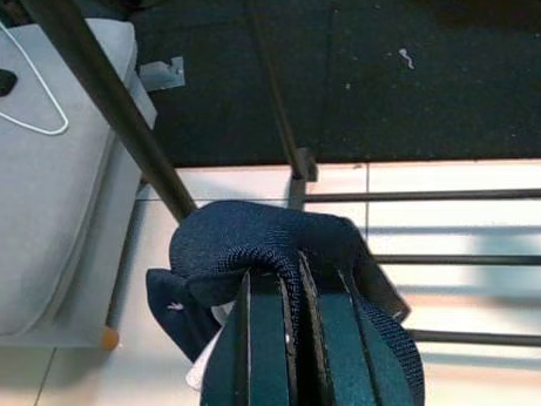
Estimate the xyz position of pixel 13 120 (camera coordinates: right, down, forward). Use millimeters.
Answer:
(-370, -119, 666)

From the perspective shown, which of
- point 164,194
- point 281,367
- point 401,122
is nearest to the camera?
point 281,367

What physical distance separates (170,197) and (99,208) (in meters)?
0.408

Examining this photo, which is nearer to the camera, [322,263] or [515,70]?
[322,263]

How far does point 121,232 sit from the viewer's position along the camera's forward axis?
772 mm

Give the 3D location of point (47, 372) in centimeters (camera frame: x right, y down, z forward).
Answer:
(-40.7, 31.0, 84.7)

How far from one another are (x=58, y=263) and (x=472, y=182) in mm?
696

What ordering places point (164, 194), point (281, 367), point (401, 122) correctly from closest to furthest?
point (281, 367) < point (164, 194) < point (401, 122)

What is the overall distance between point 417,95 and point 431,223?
11.72 inches

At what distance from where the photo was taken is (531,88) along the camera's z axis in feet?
3.101

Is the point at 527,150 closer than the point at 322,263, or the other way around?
the point at 322,263

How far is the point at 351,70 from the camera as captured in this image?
106.9cm

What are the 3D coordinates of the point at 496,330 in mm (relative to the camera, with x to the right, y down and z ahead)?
(345, 195, 743)

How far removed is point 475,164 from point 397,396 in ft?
2.927

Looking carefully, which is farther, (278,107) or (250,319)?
(278,107)

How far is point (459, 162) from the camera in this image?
89.5cm

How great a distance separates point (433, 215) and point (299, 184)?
24.9 cm

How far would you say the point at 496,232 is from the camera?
813 millimetres

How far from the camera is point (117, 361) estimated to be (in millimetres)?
835

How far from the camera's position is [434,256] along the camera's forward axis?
77.2 centimetres

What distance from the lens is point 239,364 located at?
0.241 feet

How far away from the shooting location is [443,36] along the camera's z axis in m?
1.065

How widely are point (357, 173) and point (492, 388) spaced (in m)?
0.423
